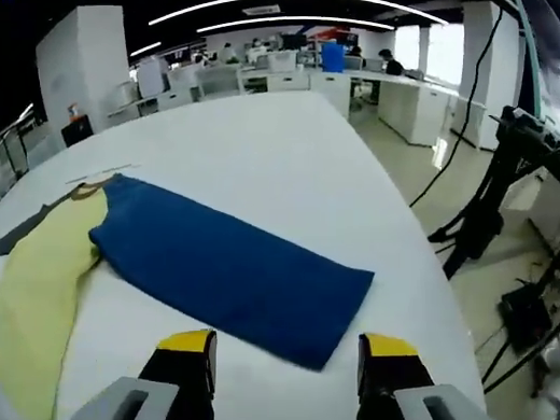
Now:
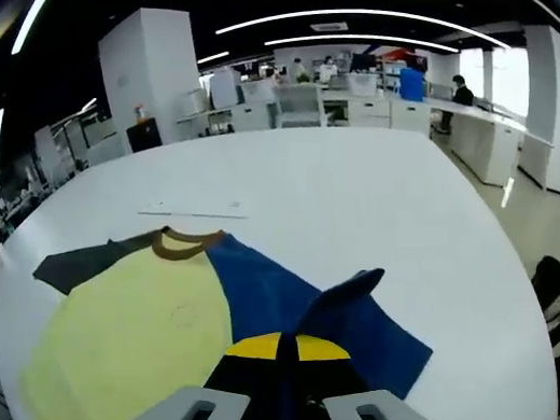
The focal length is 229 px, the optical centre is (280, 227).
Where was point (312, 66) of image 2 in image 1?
[244, 49]
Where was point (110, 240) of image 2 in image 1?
[43, 205]
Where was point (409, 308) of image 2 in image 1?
[230, 189]
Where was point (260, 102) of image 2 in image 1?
[184, 87]
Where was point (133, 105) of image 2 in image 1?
[66, 104]
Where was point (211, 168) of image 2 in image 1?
[123, 141]
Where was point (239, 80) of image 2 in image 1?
[167, 68]
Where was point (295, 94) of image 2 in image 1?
[217, 75]
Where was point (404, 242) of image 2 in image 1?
[244, 154]
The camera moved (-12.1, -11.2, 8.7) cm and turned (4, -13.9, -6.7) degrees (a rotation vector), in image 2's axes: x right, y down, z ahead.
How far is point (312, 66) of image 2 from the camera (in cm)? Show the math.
Match in image 1: (244, 49)
Lens distortion: too large to triangulate
Depth by eye ≈ 452.7 cm
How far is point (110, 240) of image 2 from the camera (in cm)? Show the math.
Match in image 1: (43, 205)
Lens distortion: too large to triangulate
Depth by eye ≈ 37.6 cm
